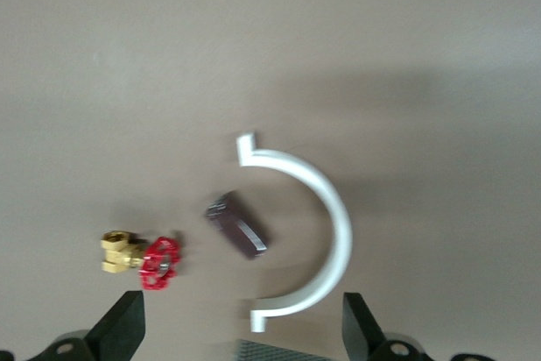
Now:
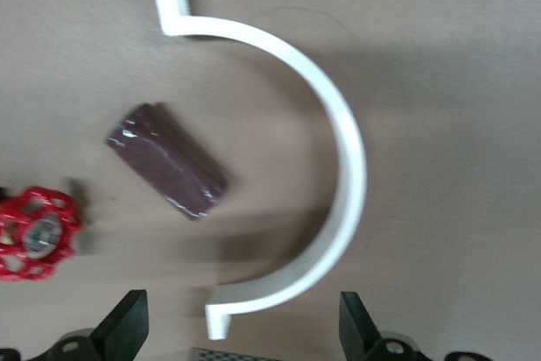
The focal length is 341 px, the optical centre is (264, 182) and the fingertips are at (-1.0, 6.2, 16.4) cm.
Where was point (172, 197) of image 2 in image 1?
[237, 246]
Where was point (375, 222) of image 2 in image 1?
[357, 266]
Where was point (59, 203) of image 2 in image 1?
[172, 246]
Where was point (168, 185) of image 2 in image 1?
[236, 239]
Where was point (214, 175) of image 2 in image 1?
[262, 235]
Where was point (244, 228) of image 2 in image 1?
[277, 264]
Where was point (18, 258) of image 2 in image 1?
[154, 277]
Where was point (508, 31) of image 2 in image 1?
[441, 172]
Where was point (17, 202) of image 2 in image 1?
[155, 246]
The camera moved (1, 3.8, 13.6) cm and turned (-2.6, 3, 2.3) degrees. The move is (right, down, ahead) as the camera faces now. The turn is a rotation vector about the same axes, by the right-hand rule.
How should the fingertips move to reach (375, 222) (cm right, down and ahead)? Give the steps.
Same point in image 1: (357, 266)
Lens distortion: small
Without the rotation = (357, 266) rotated by (2.6, -3, -2.3) degrees = (340, 245)
Disparity in x = 340 − 375 = -35 px
Pixels from centre = 340 − 264 = 76 px
Depth = (focal length × move right − pixels from centre × move ahead) / disparity = (341 × 1 − 76 × 13.6) / (-35) = (341 − 1033.6) / (-35) = -692.6 / (-35) = 19.8 cm
Right of the camera = (x − centre x) × depth / focal length = (375 − 264) × 19.8 / 341 = 6.4 cm
Down from the camera = (y − centre y) × depth / focal length = (222 − 182) × 19.8 / 341 = 2.3 cm
From the fingertips = (right, down, depth) − fingertips = (6.4, 2.3, 19.8) − (-1.0, 6.2, 16.4) = (7.4, -3.9, 3.4) cm
Between the fingers? no
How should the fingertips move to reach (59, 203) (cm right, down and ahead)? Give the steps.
Same point in image 1: (172, 246)
Lens distortion: small
Without the rotation = (172, 246) rotated by (2.6, -3, -2.3) degrees = (156, 235)
Disparity in x = 156 − 59 = 97 px
Pixels from centre = 156 − 264 = -108 px
Depth = (focal length × move right − pixels from centre × move ahead) / disparity = (341 × 1 − (-108) × 13.6) / 97 = (341 − (-1468.8)) / 97 = 1809.8 / 97 = 18.7 cm
Right of the camera ≈ -11.4 cm
Down from the camera ≈ 1.2 cm
From the fingertips = (right, down, depth) − fingertips = (-11.4, 1.2, 18.7) − (-1.0, 6.2, 16.4) = (-10.4, -5.0, 2.3) cm
Between the fingers? no
